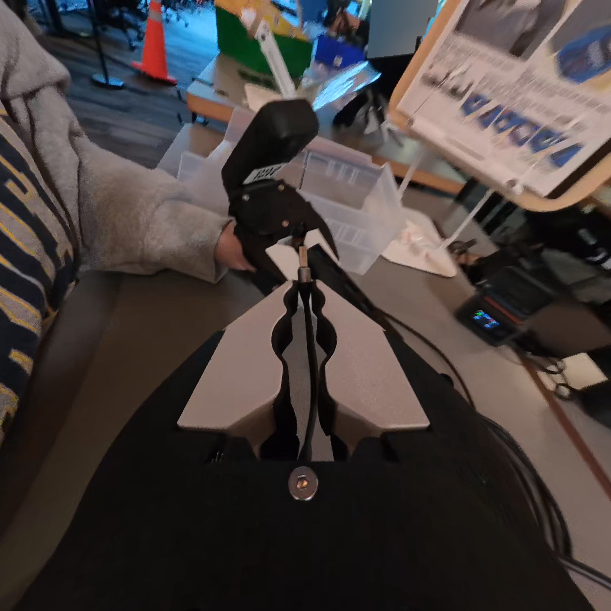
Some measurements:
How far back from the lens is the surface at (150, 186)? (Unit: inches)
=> 10.5 in
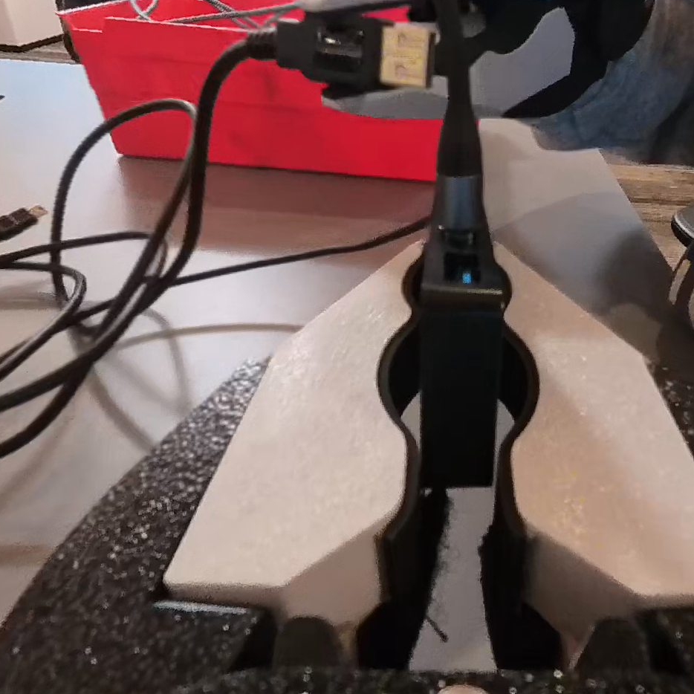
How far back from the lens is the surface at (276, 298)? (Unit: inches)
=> 13.0 in
